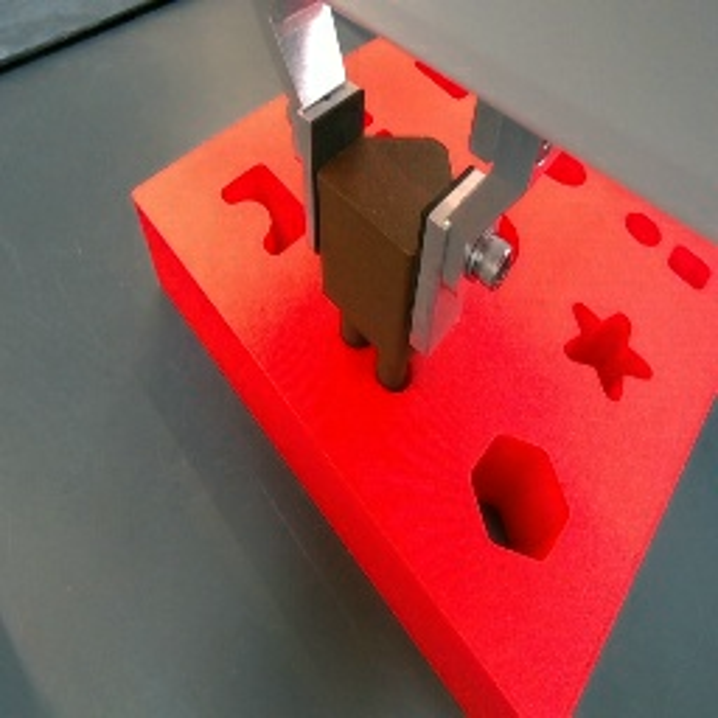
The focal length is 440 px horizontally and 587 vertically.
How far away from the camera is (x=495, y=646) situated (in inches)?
5.28

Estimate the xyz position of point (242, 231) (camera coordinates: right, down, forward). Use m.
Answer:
(-0.048, -0.044, 0.195)

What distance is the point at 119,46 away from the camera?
12.83 inches

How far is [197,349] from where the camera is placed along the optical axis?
225 millimetres

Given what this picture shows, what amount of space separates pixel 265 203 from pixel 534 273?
134mm

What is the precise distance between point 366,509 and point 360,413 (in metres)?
0.027

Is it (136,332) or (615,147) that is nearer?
(615,147)

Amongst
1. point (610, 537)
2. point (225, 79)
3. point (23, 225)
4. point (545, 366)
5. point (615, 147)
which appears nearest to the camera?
point (615, 147)

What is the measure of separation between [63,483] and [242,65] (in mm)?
255

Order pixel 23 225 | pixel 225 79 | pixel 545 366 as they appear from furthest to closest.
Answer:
pixel 225 79 > pixel 23 225 > pixel 545 366

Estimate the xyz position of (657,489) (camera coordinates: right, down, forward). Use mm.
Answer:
(114, 35, 161)

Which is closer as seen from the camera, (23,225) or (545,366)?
(545,366)

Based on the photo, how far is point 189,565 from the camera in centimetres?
18.2

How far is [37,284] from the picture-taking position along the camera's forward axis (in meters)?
0.232

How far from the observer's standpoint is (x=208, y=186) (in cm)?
20.5

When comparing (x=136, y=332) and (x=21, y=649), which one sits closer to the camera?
(x=21, y=649)

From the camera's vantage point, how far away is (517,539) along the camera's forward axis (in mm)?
189

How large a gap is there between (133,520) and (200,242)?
9.4cm

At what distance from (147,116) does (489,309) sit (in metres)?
0.250

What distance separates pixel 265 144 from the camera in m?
0.221

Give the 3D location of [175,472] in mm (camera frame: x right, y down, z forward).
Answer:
(-79, 37, 197)

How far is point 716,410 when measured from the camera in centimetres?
23.9

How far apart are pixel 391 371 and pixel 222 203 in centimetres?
10.3
